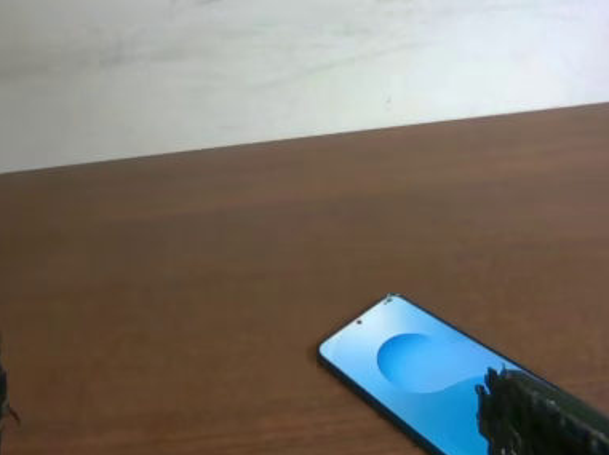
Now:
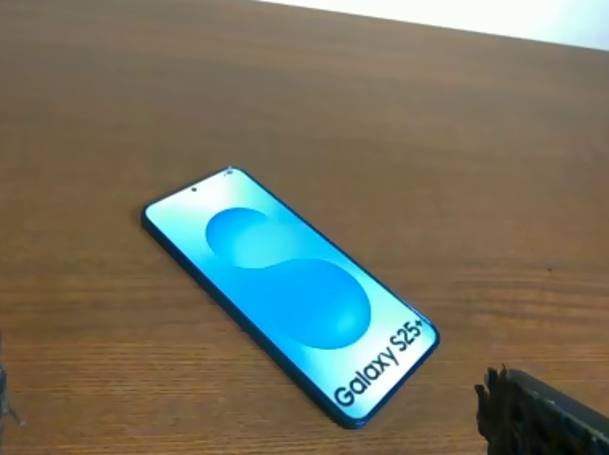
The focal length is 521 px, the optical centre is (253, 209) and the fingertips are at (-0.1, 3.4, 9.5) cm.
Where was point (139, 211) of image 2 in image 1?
[314, 349]
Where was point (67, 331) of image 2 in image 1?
out of view
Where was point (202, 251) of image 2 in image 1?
[376, 380]
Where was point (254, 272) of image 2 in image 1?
[430, 395]
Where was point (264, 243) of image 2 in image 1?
[434, 365]
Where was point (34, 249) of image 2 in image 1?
[230, 396]
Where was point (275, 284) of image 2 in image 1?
[452, 406]
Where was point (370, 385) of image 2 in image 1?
out of view
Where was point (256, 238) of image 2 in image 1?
[426, 361]
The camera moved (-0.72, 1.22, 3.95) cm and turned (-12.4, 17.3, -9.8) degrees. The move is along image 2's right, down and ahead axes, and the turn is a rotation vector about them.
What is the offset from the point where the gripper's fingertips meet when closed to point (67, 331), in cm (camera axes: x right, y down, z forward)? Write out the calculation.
In image 1: out of view, so can't triangulate
Estimated depth ≈ 23.4 cm
Right of the camera = (x - centre x) × depth / focal length = (67 - 253) × 23.4 / 521 = -8.4 cm
Down from the camera = (y - centre y) × depth / focal length = (331 - 209) × 23.4 / 521 = 5.5 cm
Offset = (right, down, depth) - fingertips = (-8.4, 5.5, 23.4) - (-0.1, 3.4, 9.5) = (-8.3, 2.1, 13.9) cm
Between the fingers? no
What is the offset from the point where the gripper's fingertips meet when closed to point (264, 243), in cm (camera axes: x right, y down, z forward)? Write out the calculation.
In image 1: (434, 365)
Lens distortion: small, but there's too little parallax to triangulate reliably
Estimated depth ≈ 28.7 cm
Right of the camera = (x - centre x) × depth / focal length = (264 - 253) × 28.7 / 521 = 0.6 cm
Down from the camera = (y - centre y) × depth / focal length = (243 - 209) × 28.7 / 521 = 1.9 cm
Offset = (right, down, depth) - fingertips = (0.6, 1.9, 28.7) - (-0.1, 3.4, 9.5) = (0.7, -1.5, 19.2) cm
Between the fingers? no
